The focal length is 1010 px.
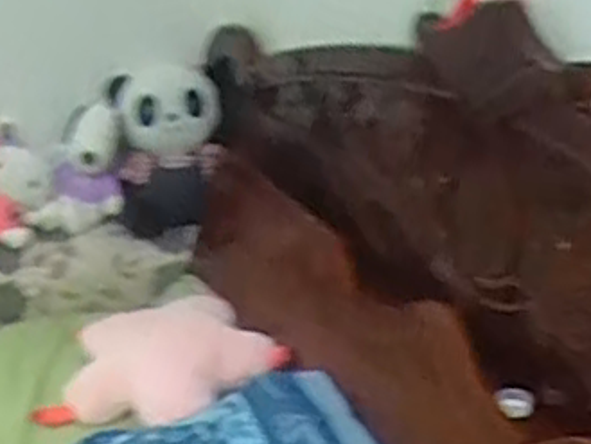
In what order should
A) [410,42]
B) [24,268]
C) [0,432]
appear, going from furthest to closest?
1. [24,268]
2. [0,432]
3. [410,42]

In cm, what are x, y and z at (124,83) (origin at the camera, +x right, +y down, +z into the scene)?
(-29.7, -24.1, 174.5)

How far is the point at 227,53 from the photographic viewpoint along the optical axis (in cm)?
176.1

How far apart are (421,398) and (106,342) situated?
513 mm

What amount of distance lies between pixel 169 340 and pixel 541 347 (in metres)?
0.61

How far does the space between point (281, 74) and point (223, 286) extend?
0.49 m

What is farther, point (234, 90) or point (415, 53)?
point (234, 90)

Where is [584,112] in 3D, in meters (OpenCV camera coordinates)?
(0.283, -0.107, 1.005)

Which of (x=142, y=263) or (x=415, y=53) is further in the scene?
(x=142, y=263)

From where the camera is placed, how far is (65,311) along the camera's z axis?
67.12 inches

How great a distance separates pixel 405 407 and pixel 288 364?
20.9 centimetres

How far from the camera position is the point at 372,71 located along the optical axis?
1423mm

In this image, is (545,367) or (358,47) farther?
(358,47)

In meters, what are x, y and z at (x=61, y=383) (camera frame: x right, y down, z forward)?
(-0.348, 0.241, 1.479)

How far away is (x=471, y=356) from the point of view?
1147 mm

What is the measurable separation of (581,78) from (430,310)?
369 mm

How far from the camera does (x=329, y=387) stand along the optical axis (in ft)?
4.46

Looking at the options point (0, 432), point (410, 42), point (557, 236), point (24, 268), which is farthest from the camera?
point (24, 268)

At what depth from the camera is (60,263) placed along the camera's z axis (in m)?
1.77

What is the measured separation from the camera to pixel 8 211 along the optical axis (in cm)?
174.6

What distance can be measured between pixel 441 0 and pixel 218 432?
61.2 cm

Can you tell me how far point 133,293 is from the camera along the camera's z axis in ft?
5.96

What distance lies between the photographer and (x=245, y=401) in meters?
1.38
